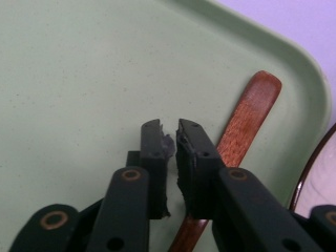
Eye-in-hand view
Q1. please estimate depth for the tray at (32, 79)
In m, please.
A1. I'd say 0.124 m.

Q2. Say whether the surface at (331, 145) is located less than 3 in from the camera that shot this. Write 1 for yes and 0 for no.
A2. 0

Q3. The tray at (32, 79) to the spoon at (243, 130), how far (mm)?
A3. Somewhere around 118 mm.

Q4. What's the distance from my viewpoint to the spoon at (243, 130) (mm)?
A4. Approximately 117 mm.

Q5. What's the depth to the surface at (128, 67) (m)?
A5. The surface at (128, 67) sits about 0.128 m away.

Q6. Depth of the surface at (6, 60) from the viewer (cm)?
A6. The camera is 12.5 cm from the surface at (6, 60).

